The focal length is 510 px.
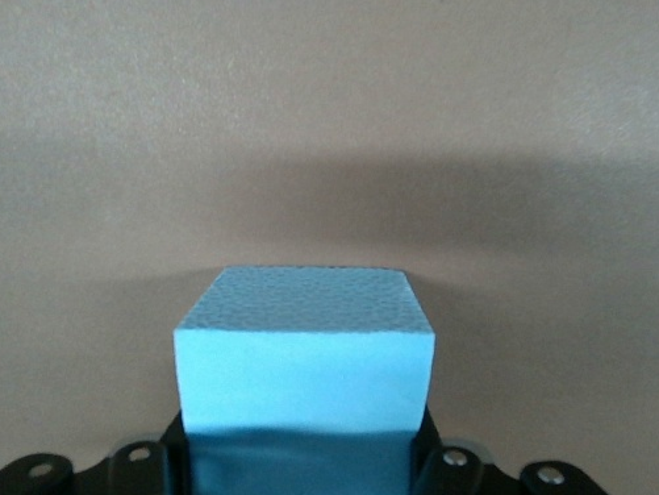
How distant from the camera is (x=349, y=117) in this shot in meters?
0.163

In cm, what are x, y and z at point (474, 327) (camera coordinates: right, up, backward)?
(5.1, -2.8, -17.9)

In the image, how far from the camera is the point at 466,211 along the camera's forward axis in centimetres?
17.0

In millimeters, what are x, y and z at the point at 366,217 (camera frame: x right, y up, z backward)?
(12, 10, -170)

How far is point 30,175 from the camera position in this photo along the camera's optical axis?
0.166 m

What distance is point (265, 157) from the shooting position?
0.543 feet

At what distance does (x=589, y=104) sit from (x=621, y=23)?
0.088 feet

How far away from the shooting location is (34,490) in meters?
0.102

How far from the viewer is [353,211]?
17.0 centimetres

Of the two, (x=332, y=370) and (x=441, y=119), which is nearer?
(x=332, y=370)

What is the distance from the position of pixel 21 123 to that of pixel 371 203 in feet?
0.376

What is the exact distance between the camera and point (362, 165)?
16.6 cm

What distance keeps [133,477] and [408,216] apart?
109 mm

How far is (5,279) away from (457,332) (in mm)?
155

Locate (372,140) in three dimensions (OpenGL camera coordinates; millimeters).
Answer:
(14, 35, -165)

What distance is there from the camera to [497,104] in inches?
6.42

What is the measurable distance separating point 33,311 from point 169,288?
0.047 metres

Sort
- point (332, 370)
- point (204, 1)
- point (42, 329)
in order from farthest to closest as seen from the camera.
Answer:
point (42, 329)
point (204, 1)
point (332, 370)

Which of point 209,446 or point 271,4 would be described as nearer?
point 209,446

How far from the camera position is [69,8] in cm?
15.5

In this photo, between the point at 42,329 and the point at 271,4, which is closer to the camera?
the point at 271,4

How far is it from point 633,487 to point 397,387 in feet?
0.440

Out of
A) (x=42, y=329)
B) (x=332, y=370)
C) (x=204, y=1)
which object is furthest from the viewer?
(x=42, y=329)
